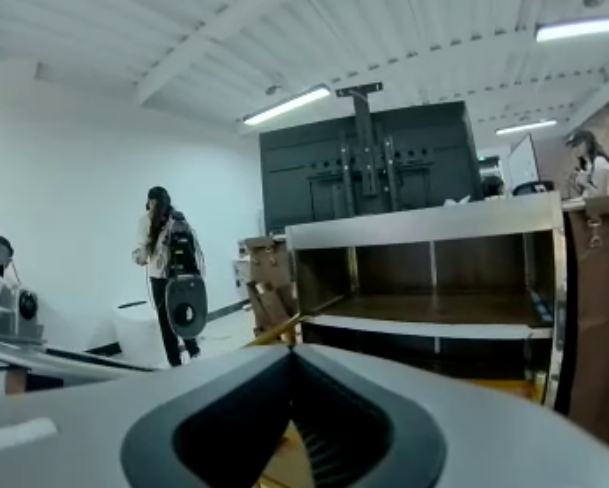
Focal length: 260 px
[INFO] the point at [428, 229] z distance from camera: 61.9 cm
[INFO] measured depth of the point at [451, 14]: 187.1 cm
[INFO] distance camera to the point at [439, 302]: 87.7 cm
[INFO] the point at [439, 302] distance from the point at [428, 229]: 38.6 cm
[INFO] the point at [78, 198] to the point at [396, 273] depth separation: 87.8 cm
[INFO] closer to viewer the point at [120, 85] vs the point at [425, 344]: the point at [425, 344]
